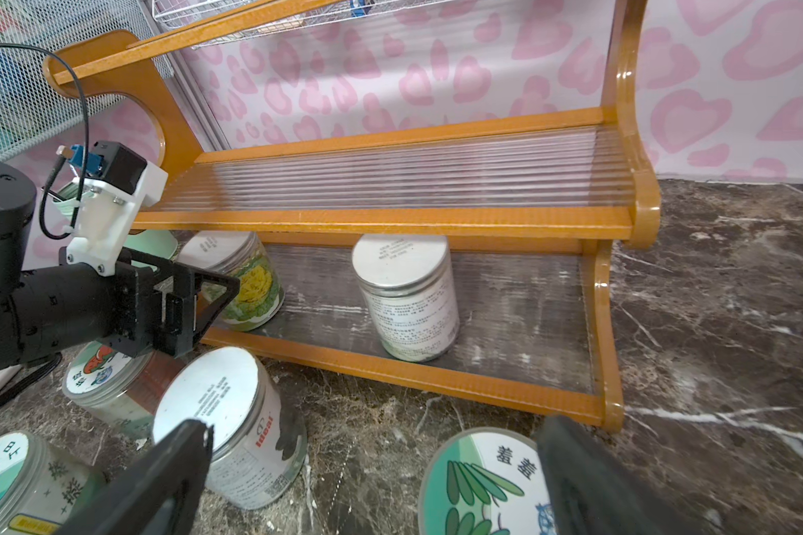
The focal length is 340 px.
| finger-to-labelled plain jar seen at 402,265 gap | 19.3 cm |
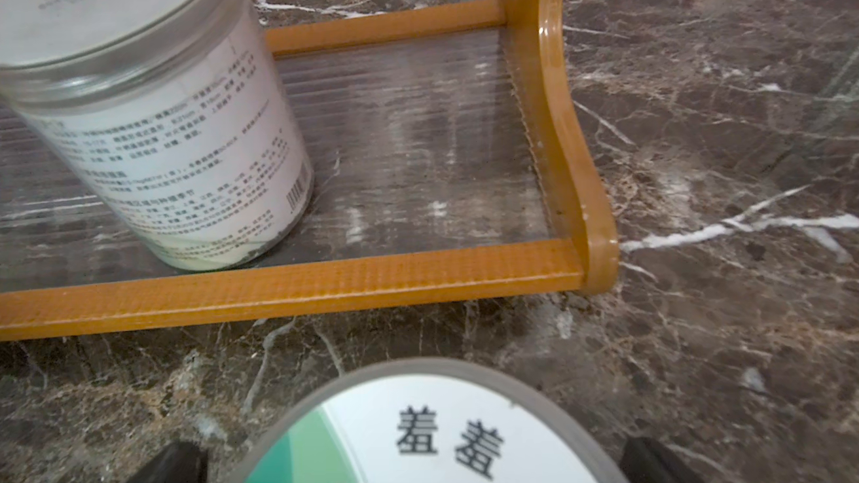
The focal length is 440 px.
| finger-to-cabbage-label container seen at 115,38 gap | 13.0 cm |
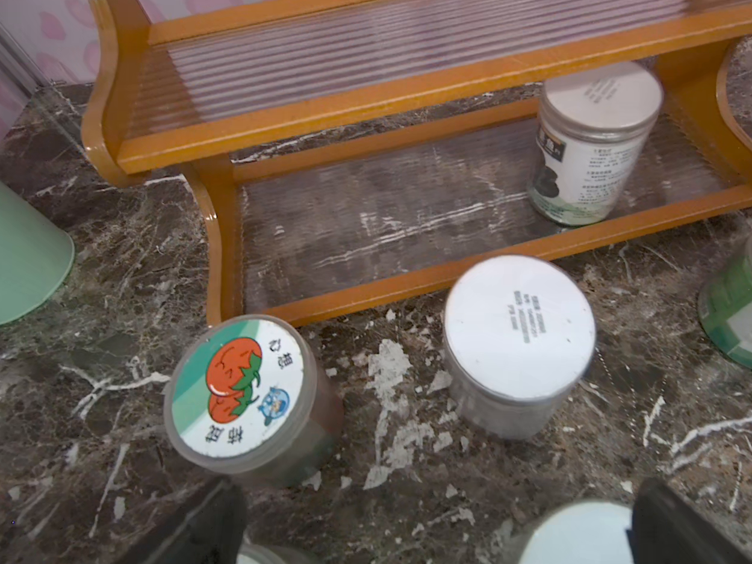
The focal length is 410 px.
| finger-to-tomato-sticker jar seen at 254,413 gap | 15.8 cm |
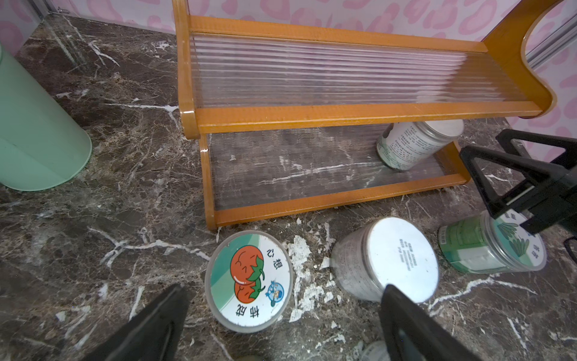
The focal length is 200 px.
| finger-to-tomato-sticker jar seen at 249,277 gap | 10.5 cm |
